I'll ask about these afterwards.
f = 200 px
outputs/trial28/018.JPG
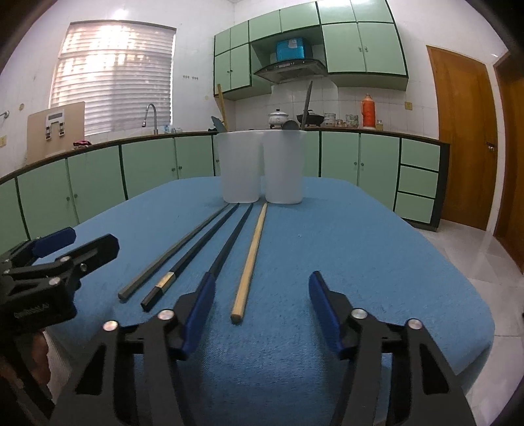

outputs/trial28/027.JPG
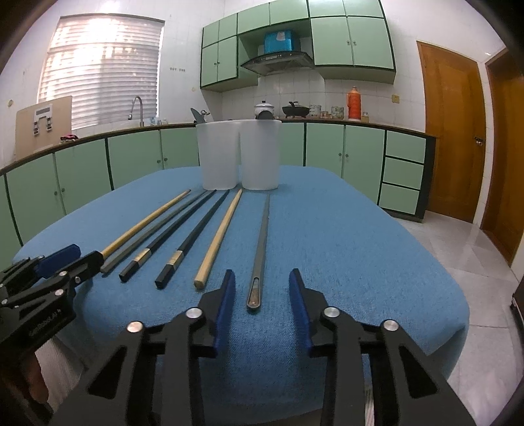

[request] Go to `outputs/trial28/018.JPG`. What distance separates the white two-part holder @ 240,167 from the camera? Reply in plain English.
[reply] 33 centimeters from the camera.
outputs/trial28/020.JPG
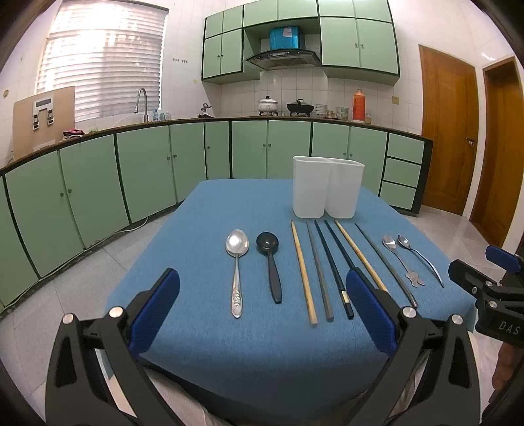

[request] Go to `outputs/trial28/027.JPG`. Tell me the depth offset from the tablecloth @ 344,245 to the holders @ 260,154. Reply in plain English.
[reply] The gap is 15 centimeters.
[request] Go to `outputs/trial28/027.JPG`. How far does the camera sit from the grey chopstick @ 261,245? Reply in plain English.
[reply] It's about 17 centimeters away.
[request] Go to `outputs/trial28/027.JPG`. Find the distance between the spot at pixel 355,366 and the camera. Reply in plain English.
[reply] It's roughly 5 centimeters from the lens.
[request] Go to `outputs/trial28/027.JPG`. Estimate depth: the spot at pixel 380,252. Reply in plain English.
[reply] It's roughly 16 centimeters from the lens.
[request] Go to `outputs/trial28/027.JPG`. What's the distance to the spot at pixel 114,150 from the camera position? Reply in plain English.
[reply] It's 113 centimeters away.
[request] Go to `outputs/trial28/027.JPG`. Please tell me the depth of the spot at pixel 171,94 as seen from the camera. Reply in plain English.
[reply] 189 centimeters or so.
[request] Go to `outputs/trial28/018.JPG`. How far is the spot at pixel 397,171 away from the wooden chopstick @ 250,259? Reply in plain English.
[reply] Estimated: 173 centimeters.
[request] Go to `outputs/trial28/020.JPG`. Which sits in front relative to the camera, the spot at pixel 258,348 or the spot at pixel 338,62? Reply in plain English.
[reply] Going with the spot at pixel 258,348.
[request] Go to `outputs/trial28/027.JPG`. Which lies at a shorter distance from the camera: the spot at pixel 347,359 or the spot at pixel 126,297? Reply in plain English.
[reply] The spot at pixel 347,359 is nearer the lens.
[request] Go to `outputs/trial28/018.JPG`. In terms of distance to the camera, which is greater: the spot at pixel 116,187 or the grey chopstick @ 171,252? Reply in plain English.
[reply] The spot at pixel 116,187 is the farther one.
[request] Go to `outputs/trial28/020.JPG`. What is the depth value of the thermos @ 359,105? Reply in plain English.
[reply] Close to 153 centimeters.
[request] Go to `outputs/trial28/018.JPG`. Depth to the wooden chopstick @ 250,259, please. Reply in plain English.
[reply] Looks like 17 centimeters.
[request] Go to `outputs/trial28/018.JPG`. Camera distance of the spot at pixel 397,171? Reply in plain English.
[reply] The depth is 138 centimeters.
